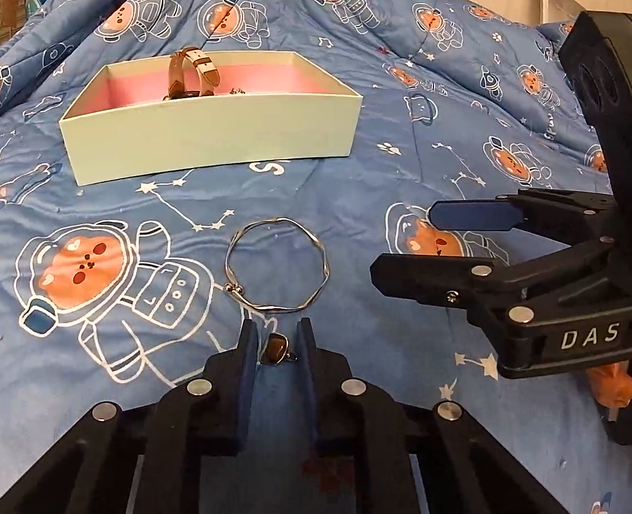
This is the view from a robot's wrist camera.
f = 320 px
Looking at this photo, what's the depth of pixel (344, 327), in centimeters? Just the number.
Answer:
13.3
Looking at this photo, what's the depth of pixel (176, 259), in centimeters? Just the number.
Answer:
13.6
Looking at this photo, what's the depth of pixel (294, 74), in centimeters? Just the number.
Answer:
28.7
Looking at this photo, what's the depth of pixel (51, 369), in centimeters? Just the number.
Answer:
8.4
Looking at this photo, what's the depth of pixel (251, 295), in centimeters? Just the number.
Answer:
13.4
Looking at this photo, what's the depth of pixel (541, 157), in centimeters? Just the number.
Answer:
33.1
